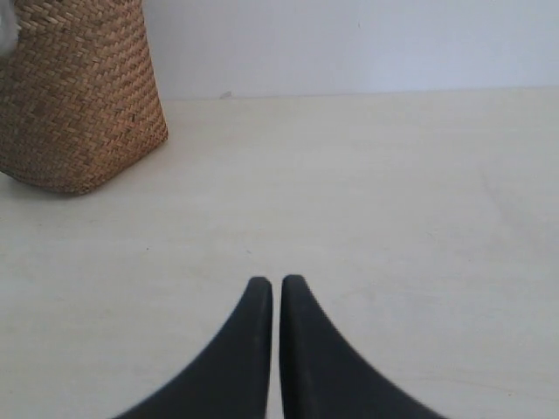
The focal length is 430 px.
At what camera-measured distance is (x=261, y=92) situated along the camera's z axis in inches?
27.58

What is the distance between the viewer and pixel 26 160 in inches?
19.19

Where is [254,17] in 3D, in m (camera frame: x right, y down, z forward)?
(-0.033, -0.253, 0.630)

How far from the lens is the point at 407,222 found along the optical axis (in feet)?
1.352

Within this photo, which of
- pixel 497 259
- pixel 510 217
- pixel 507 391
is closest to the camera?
pixel 507 391

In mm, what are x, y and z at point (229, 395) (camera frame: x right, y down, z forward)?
(-7, 30, 64)

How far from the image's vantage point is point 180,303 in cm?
35.9

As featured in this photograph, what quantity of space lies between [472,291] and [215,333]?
20.2 centimetres

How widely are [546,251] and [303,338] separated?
35.6cm

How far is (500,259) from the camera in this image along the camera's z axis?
0.361 m

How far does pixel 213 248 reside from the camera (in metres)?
0.412

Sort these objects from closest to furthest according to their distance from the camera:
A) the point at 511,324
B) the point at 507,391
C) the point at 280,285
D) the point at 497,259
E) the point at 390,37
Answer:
the point at 280,285
the point at 507,391
the point at 511,324
the point at 497,259
the point at 390,37

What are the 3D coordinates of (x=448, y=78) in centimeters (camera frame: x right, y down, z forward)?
(25.1, -16.5, 63.7)

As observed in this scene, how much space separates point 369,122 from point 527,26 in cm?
24.1

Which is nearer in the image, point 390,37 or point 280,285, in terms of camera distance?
point 280,285

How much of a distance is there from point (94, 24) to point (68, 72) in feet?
0.183

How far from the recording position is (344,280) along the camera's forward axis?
0.359 metres

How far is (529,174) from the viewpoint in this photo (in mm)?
456

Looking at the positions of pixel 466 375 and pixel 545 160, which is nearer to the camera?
pixel 466 375

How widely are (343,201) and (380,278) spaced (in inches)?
4.48

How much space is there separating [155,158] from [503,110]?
47.1cm

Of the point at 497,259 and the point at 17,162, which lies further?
the point at 17,162

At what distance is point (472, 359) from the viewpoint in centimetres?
29.1
